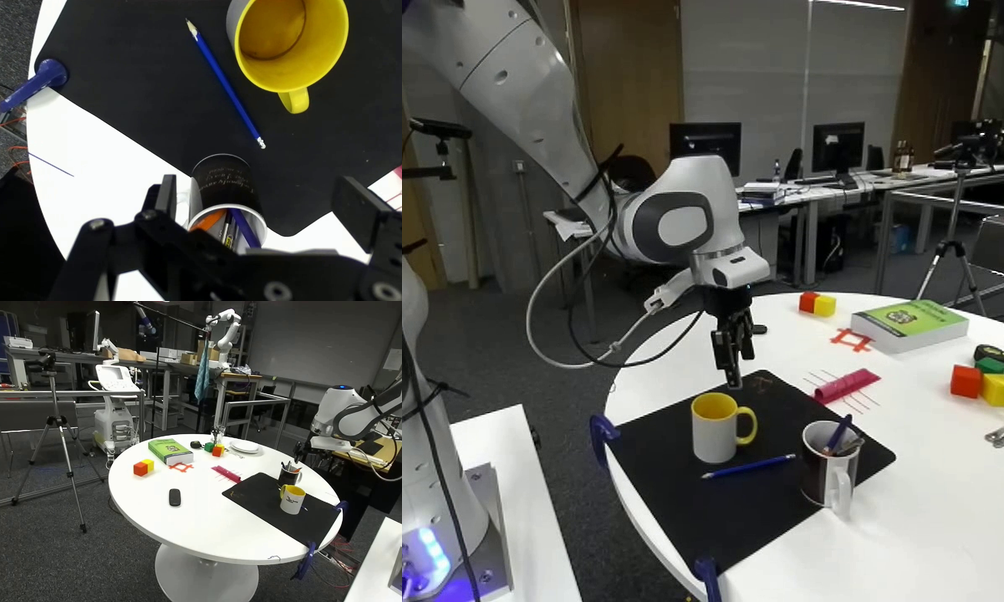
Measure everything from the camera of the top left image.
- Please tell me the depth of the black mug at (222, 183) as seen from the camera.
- Its depth is about 32.4cm.
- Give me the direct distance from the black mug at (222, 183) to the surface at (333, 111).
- roughly 16.2cm
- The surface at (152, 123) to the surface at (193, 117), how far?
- Just about 5.2cm.
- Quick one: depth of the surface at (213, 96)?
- Roughly 33.8cm.
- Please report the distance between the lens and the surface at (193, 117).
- I'd say 35.3cm.
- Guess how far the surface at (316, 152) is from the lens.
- 37.8cm from the camera.
